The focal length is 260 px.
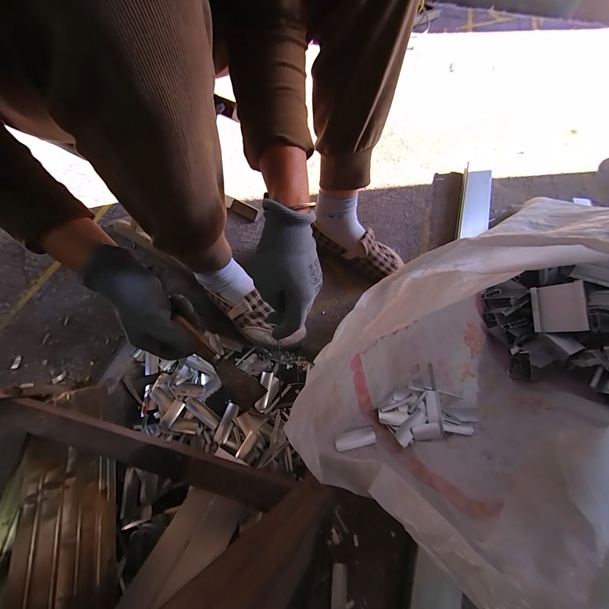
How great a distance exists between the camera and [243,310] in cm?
47.2

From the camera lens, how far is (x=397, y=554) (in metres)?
0.37

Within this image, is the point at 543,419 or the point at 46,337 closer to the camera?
the point at 543,419

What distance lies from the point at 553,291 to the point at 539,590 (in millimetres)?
443

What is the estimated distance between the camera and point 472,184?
68.9 centimetres

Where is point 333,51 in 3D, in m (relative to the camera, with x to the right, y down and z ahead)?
(0.035, -0.303, 0.305)

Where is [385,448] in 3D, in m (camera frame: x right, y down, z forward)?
(0.120, 0.214, 0.381)

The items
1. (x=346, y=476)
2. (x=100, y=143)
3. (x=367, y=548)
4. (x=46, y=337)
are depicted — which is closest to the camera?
(x=100, y=143)

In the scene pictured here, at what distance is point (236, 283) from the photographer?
18.23 inches

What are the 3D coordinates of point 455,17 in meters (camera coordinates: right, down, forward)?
(0.710, -1.352, 1.204)

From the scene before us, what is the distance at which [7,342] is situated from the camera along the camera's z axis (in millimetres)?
503

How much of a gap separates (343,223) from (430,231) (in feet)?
0.90

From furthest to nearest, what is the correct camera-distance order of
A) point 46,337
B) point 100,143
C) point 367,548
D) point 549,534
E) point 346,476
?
point 46,337
point 367,548
point 346,476
point 549,534
point 100,143

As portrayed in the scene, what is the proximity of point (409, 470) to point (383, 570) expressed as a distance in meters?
0.15

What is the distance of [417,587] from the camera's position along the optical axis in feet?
1.12

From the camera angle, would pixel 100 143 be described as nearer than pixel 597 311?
Yes

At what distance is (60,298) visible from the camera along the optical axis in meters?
0.54

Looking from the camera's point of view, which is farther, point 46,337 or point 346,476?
point 46,337

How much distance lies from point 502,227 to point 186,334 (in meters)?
0.58

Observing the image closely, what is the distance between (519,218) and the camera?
510mm

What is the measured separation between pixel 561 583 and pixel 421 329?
0.28 metres

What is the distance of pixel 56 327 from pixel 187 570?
502 millimetres

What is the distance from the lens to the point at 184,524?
329mm
